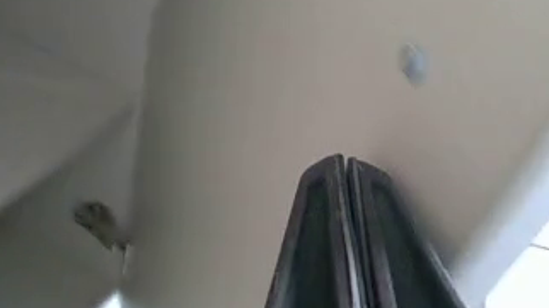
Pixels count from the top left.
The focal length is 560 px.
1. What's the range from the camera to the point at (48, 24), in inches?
19.1 inches.
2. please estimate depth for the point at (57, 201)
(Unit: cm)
60.3 centimetres.
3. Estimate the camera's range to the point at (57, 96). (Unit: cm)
45.5 centimetres.
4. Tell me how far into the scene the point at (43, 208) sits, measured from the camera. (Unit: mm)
618 millimetres.
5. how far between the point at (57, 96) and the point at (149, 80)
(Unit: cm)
7.2 centimetres.
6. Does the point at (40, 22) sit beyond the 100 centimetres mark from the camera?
No.
